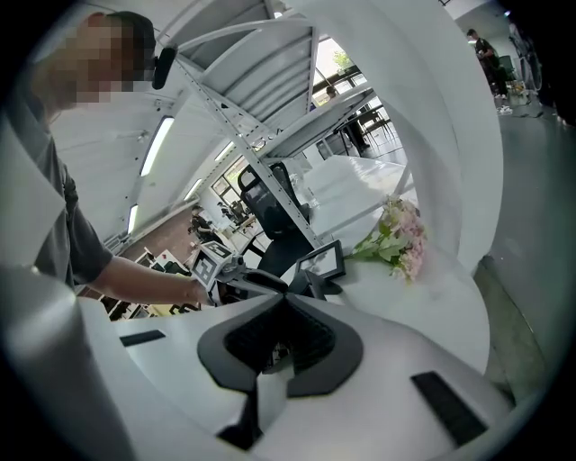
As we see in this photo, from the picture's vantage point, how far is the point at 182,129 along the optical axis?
194.0cm

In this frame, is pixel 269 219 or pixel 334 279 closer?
pixel 334 279

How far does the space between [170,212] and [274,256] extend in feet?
16.867

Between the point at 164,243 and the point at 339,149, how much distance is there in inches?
244.99

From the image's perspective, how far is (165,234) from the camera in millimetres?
3733

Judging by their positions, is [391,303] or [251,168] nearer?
[391,303]

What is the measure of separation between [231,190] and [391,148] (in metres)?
4.535

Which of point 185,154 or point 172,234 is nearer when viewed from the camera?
point 185,154

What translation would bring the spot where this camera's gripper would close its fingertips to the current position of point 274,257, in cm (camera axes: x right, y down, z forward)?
(-10.5, 17.0, 93.4)

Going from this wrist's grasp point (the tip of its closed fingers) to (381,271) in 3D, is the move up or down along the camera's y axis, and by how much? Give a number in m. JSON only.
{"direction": "down", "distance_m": 0.032}

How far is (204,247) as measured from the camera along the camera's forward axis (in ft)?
0.802

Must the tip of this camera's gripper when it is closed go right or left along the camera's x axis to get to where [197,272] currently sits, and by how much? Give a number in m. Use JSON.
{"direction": "left", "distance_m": 0.176}

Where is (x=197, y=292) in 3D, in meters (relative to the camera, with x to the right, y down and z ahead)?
(-0.212, 0.149, 0.265)

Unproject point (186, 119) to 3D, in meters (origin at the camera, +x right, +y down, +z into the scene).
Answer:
(-1.933, -2.079, 1.794)

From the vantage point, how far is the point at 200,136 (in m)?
2.576

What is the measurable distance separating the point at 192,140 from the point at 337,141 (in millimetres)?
3735

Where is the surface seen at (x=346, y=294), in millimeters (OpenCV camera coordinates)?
(118, 135, 247)

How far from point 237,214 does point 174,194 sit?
2437 millimetres

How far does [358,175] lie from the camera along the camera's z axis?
2.648 ft

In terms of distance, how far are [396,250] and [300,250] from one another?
0.709 meters

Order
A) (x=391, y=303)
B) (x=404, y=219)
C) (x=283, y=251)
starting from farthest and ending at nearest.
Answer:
(x=283, y=251) > (x=404, y=219) > (x=391, y=303)

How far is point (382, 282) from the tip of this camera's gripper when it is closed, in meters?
0.217

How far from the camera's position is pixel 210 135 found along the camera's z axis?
9.243 ft

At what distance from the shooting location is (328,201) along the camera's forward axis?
30.96 inches

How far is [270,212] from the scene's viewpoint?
119.9 centimetres

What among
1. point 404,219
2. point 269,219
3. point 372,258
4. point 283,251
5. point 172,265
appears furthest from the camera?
point 172,265

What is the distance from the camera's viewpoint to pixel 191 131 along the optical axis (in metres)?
2.191
